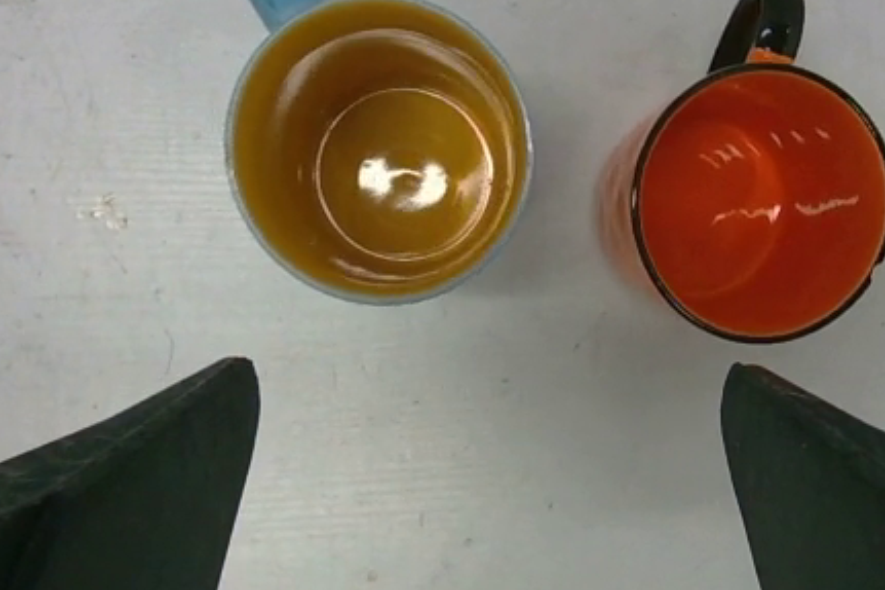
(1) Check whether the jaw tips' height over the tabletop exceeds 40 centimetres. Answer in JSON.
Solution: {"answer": false}
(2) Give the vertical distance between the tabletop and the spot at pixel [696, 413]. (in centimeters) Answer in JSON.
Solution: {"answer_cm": 0.0}
